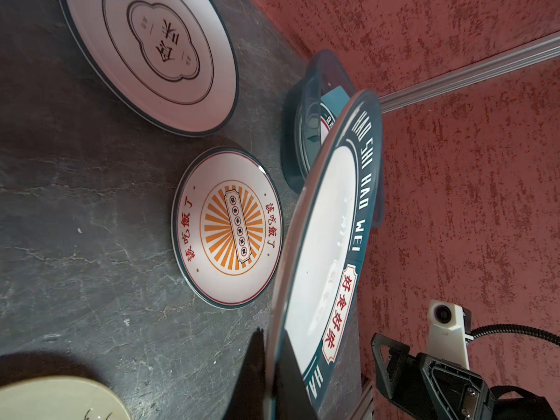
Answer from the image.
Query: Guess how far the spot at x=260, y=36 is from the lens. Report lengths in millimetres.
Result: 389
Query: Find which of the spot at x=120, y=194 and the spot at x=222, y=263 lies farther from the camera.
Result: spot at x=222, y=263
Query: Depth ordering question: the spot at x=421, y=20 in front of the spot at x=304, y=314 relative to the camera? True or false?
Result: False.
